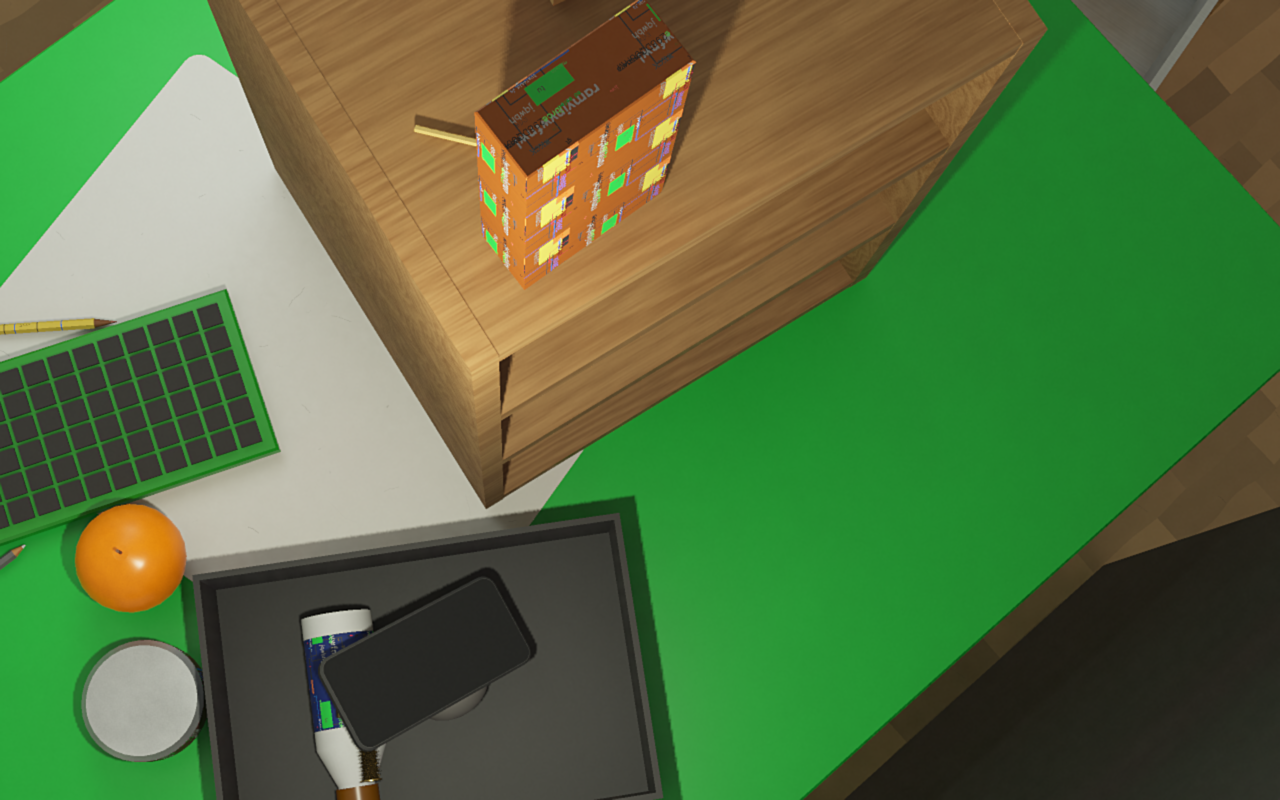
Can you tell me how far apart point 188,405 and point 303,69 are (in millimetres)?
493

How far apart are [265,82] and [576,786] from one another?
566 mm

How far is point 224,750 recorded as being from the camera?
1.247 meters

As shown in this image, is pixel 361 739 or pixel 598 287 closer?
pixel 598 287

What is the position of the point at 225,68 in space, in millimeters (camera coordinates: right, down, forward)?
(-323, -258, 1394)

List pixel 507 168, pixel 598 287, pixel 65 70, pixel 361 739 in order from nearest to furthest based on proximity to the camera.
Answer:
pixel 507 168 < pixel 598 287 < pixel 361 739 < pixel 65 70

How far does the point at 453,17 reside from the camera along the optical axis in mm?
901

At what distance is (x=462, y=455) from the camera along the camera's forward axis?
1.246m

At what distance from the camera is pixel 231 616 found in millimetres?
1308

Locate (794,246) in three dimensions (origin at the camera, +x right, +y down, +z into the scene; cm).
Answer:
(10.5, -10.4, 121.7)

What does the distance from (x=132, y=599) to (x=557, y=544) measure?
30.7 centimetres

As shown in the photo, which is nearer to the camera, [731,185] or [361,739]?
[731,185]

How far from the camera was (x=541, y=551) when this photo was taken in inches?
52.49

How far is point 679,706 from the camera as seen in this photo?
1.321m

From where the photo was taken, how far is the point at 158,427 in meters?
1.318

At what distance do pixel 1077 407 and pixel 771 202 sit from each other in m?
0.438

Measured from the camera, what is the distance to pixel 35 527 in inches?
51.18

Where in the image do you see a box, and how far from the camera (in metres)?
[580,141], 0.713 metres
